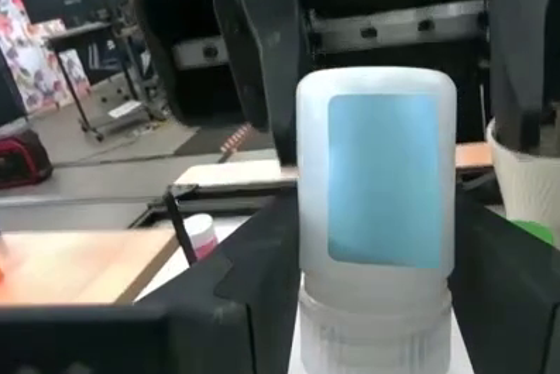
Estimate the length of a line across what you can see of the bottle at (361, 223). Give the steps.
Real size: about 3.0 cm
Opposite edges: (299, 223), (454, 223)
Apparent size = 454 - 299 = 155 px
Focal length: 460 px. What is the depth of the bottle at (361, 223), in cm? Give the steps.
Distance = focal length * real size / apparent size = 460 * 3.0 / 155 = 8.9 cm
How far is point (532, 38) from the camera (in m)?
0.11
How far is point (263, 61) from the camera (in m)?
0.12
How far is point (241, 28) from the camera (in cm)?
14.8
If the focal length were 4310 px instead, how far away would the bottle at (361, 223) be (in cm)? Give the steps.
Distance = focal length * real size / apparent size = 4310 * 3.0 / 155 = 83.4 cm
